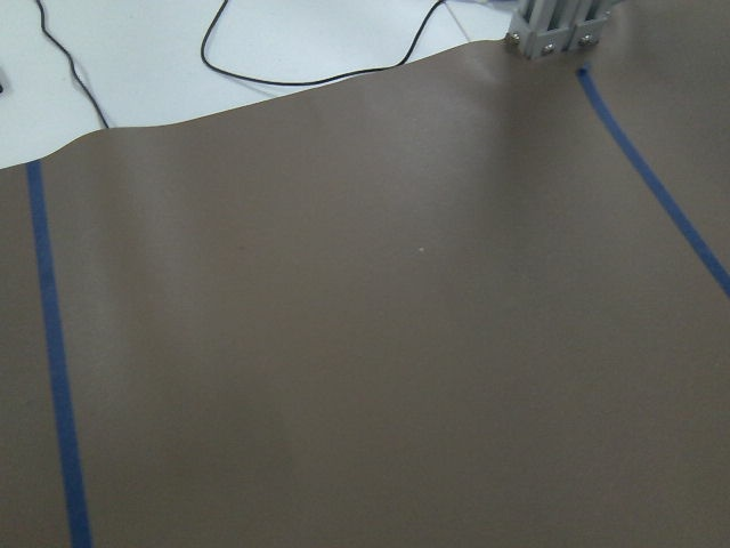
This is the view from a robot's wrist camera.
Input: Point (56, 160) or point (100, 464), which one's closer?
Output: Point (100, 464).
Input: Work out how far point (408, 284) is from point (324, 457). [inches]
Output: Roughly 4.5 inches.
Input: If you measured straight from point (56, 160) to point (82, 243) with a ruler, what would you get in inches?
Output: Roughly 2.9 inches.
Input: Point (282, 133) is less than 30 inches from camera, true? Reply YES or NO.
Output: YES.
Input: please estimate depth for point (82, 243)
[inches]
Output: Roughly 13.4 inches.
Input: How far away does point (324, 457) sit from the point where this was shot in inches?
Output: Roughly 11.2 inches.
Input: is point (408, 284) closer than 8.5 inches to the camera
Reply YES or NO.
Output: NO.
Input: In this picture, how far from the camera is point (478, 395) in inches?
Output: Roughly 11.8 inches.
